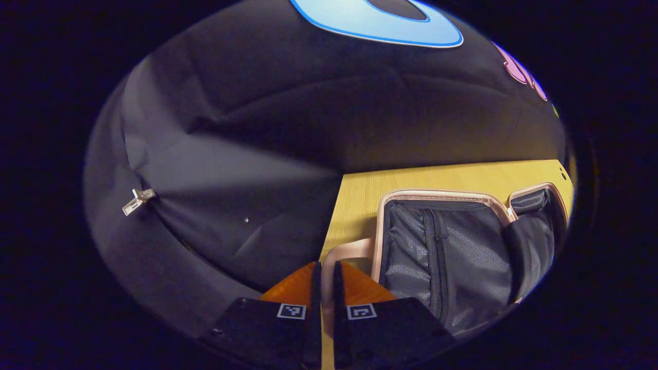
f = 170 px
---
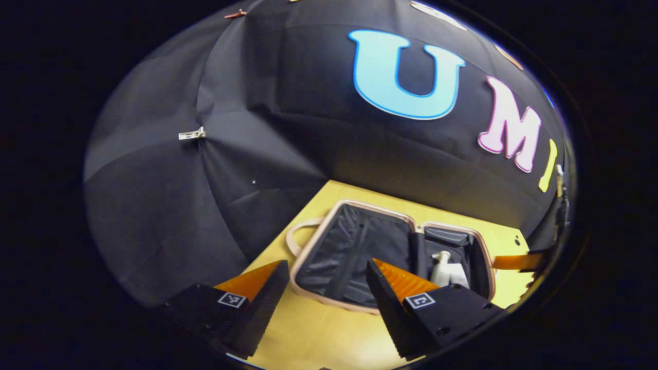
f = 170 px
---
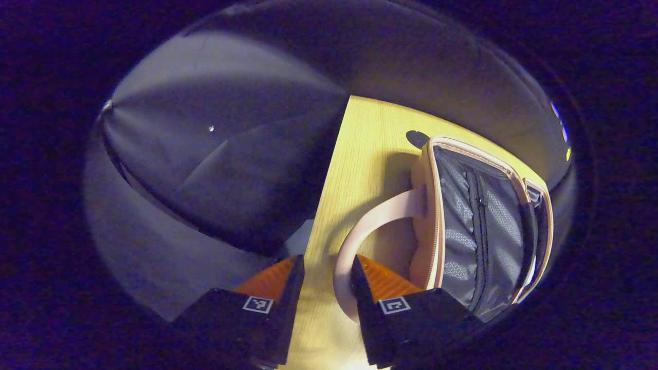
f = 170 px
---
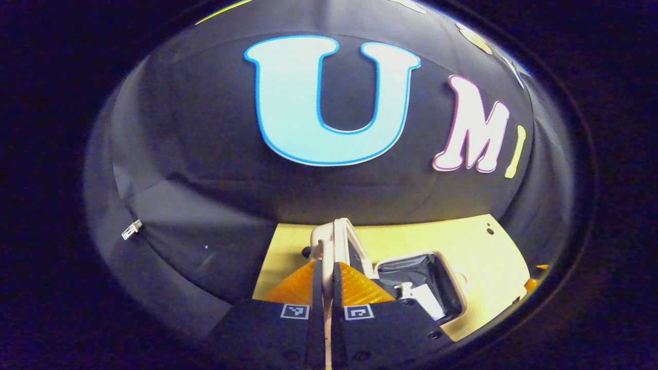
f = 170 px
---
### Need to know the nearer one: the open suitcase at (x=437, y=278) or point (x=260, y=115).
Point (x=260, y=115) is closest.

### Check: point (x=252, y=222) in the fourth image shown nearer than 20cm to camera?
no

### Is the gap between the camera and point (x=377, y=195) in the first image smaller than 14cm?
no

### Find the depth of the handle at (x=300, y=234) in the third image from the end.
It's roughly 39.2cm from the lens.

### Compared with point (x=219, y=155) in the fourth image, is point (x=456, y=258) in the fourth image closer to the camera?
no

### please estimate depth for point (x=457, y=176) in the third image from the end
I'd estimate 41.4cm.

